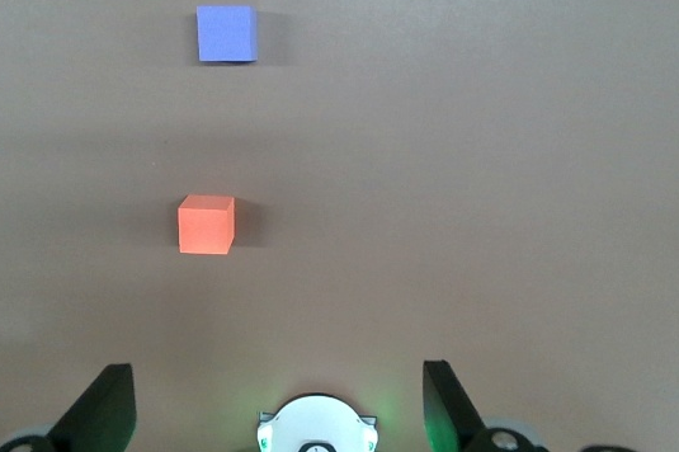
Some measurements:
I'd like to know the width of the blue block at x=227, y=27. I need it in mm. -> 65 millimeters
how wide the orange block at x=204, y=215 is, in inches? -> 2.7 inches
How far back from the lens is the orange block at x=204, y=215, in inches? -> 24.5 inches
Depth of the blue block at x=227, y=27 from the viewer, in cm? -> 55.0 centimeters
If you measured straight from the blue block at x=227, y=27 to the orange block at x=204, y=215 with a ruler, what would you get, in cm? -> 22.9 centimeters
